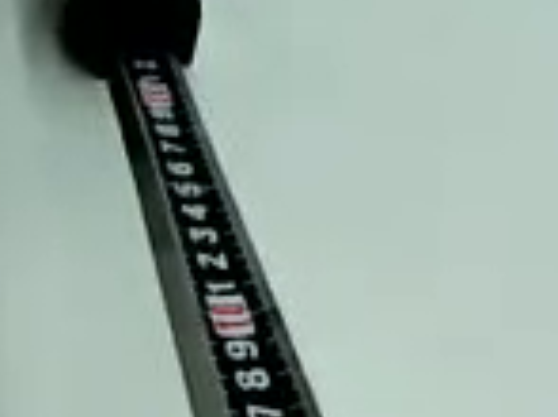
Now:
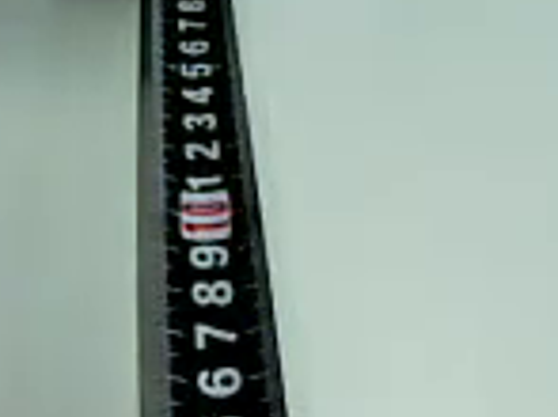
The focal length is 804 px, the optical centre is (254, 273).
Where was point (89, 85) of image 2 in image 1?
[77, 181]
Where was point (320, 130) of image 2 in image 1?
[285, 192]
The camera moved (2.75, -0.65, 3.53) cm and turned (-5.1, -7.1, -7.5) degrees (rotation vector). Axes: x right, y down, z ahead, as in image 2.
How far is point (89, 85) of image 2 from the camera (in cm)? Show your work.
In image 1: (77, 181)
Lens distortion: too large to triangulate
Estimated depth ≈ 21.7 cm
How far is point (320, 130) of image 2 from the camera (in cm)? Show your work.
In image 1: (285, 192)
Lens distortion: small
Corrected for the turn = (285, 192) rotated by (5.1, 7.1, 7.5) degrees = (402, 129)
Shift in x = 402 − 320 = 82 px
Pixels from centre = 402 − 254 = 148 px
Depth = (focal length × move right − pixels from centre × move ahead) ÷ shift = (804 × 2.75 − 148 × 3.53) ÷ 82 = (2211 − 522.44) ÷ 82 = 1688.56 ÷ 82 = 20.6 cm
